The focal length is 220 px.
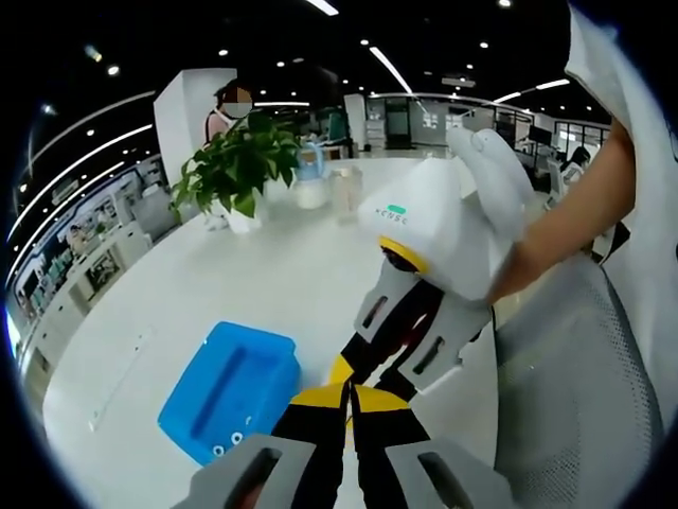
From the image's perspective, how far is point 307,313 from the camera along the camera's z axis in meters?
0.332

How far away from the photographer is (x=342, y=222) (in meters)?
0.576

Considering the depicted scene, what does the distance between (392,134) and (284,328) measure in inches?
240.19

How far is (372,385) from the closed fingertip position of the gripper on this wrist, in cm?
13.5

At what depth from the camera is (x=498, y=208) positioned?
6.6 cm

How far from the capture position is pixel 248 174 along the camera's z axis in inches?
18.13

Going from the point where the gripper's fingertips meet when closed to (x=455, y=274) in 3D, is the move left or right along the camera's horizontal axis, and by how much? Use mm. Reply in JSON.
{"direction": "right", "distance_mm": 38}

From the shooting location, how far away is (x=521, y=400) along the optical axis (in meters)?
0.169

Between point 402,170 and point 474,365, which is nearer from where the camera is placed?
point 474,365

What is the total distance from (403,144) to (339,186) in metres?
5.743

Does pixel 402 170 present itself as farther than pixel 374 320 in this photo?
Yes

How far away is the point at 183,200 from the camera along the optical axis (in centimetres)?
42.5

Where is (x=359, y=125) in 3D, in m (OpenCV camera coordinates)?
(0.210, -3.924, 4.904)

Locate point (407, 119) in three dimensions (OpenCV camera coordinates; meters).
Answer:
(1.445, -4.054, 4.640)

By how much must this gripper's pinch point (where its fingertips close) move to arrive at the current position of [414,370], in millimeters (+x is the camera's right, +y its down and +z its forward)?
(36, 2, 13)

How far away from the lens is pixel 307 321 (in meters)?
0.318

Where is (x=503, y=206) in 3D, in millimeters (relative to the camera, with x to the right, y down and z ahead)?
(55, -25, 65)

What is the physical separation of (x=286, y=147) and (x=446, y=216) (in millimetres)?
558

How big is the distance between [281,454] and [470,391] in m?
0.232

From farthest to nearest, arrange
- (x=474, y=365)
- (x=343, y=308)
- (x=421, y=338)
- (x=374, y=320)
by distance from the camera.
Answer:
(x=343, y=308), (x=474, y=365), (x=374, y=320), (x=421, y=338)

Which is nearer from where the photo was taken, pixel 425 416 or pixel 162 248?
pixel 425 416

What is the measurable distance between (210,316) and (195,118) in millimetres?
2864

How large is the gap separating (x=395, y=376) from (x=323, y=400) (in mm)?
64

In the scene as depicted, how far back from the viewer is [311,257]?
0.456m

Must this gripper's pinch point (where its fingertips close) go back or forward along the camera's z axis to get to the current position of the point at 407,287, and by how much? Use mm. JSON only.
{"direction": "forward", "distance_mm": 33}

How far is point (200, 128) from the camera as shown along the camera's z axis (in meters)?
1.805

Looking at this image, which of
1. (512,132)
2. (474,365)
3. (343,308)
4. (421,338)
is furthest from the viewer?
(512,132)
